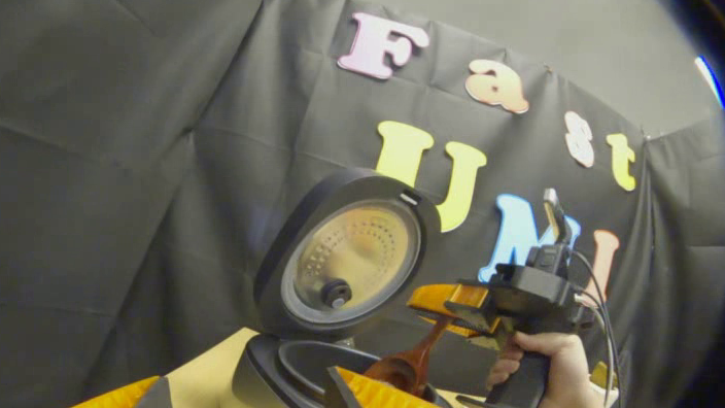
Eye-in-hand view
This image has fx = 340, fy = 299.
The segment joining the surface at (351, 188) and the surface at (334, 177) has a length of 2.3 centimetres.
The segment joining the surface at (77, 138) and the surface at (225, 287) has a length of 55.1 centimetres.
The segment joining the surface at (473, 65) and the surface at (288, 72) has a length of 72.8 centimetres.
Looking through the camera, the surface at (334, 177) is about 35.1 centimetres away.
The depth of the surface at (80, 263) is 47.3 centimetres.
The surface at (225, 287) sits 76.6 centimetres from the camera.
